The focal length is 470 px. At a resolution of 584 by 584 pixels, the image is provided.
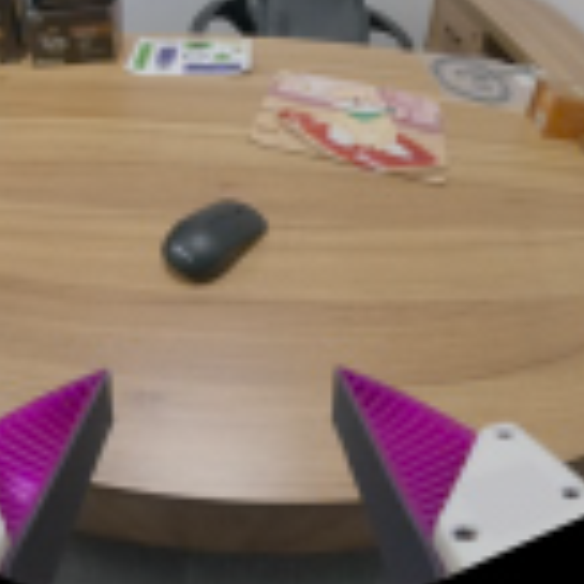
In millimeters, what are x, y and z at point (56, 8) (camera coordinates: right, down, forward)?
(-358, -428, 558)

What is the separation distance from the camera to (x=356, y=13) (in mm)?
1176

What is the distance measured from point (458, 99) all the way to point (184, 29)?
1.478 meters

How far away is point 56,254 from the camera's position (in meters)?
0.411

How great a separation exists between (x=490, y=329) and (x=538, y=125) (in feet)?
1.444

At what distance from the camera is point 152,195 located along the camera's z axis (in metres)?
0.474

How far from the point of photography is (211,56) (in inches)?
26.94

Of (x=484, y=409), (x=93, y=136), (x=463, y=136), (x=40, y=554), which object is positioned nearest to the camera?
(x=40, y=554)

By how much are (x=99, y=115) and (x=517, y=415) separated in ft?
1.973

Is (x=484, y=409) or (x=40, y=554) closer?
(x=40, y=554)

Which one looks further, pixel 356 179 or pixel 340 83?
pixel 340 83

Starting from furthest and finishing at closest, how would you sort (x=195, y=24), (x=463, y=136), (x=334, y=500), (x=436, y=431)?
1. (x=195, y=24)
2. (x=463, y=136)
3. (x=334, y=500)
4. (x=436, y=431)

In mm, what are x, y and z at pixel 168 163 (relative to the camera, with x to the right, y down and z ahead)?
(-140, -146, 511)

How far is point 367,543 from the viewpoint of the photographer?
73.9 centimetres

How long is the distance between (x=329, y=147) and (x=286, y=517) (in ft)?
1.369

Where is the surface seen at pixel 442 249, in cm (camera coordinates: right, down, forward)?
(16.0, -4.0, 47.9)

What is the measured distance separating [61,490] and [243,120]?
55.0 cm

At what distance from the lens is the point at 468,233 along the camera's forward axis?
0.498m

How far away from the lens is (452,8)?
48.78 inches

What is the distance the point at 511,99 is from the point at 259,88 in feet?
1.489

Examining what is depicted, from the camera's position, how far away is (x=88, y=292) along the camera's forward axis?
0.391 m

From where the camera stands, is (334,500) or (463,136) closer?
(334,500)

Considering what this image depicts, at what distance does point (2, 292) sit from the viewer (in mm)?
375
